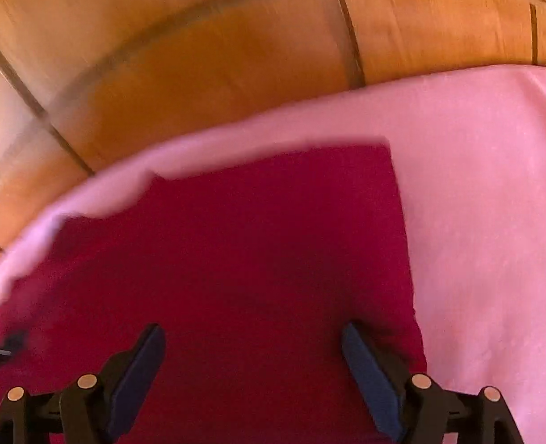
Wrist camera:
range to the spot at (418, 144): 18.2 centimetres.
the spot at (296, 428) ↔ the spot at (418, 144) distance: 19.6 centimetres.
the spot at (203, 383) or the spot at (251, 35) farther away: The spot at (251, 35).
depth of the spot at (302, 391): 9.9 centimetres.
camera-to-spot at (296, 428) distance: 8.8 centimetres.
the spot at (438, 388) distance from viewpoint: 6.2 centimetres.
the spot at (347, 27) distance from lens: 26.2 centimetres.
